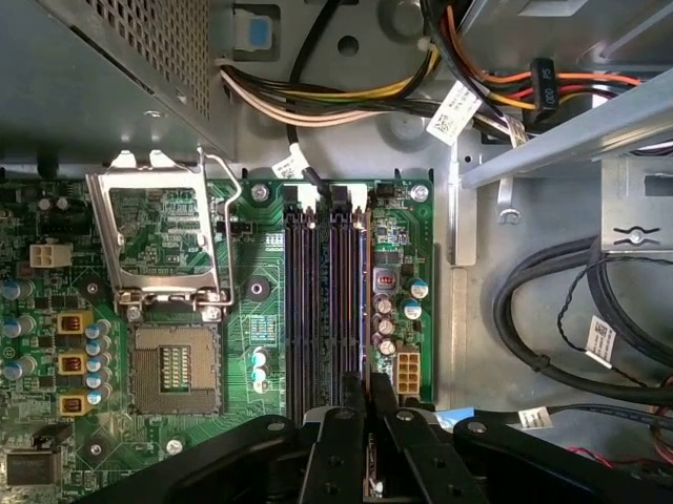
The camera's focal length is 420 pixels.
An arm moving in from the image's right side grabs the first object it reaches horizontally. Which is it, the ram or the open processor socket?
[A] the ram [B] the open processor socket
A

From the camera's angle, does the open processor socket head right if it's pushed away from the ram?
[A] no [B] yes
A

